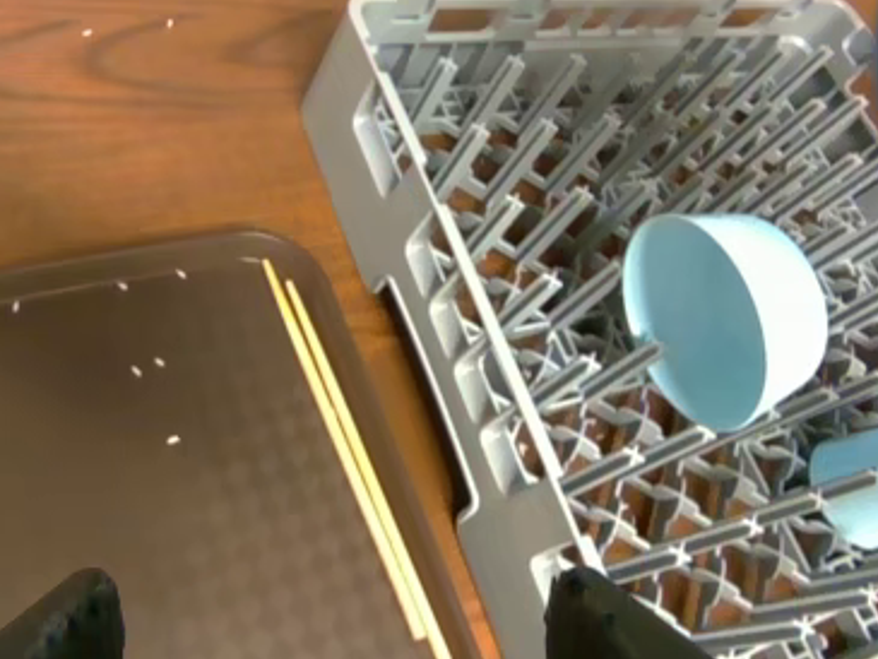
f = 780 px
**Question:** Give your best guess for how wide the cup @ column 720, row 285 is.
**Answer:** 4.0in

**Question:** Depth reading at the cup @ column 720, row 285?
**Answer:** 15.0in

